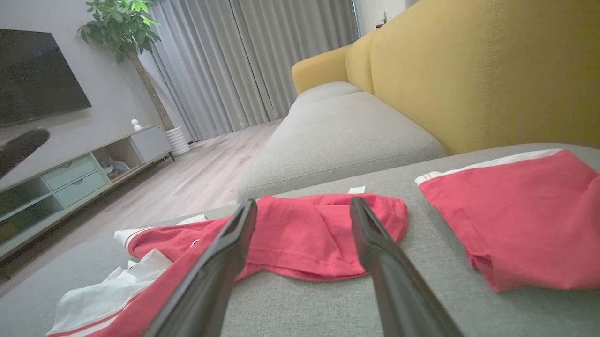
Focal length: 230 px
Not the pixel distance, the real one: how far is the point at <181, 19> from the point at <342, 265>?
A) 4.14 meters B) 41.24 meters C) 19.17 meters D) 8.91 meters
A) 4.14 meters
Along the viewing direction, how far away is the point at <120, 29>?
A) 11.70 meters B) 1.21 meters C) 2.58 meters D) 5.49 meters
C) 2.58 meters
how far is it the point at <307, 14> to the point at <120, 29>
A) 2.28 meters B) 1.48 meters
A) 2.28 meters
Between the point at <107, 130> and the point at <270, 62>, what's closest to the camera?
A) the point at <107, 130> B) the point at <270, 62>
A) the point at <107, 130>
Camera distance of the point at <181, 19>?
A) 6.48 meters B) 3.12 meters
B) 3.12 meters
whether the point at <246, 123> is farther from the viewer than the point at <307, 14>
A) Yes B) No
A) Yes
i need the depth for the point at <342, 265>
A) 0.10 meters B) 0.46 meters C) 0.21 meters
C) 0.21 meters
